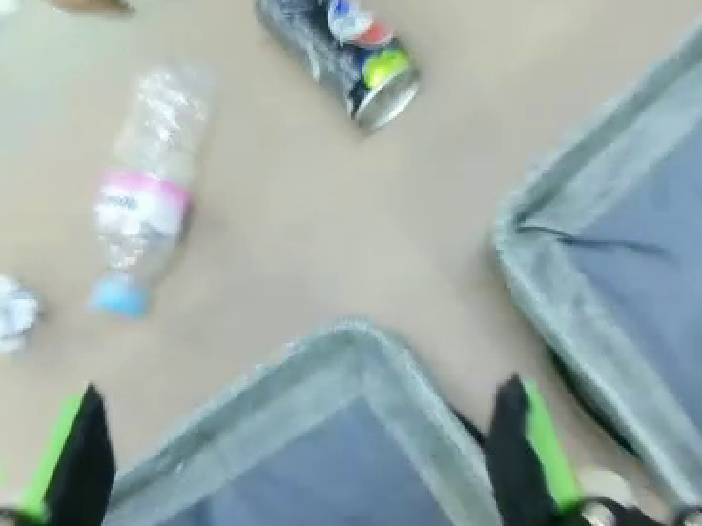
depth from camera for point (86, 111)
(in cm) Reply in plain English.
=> The range from the camera to point (86, 111) is 48.4 cm.
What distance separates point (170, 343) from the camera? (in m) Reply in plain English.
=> The distance from the camera to point (170, 343) is 0.445 m.
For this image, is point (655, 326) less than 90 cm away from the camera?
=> Yes
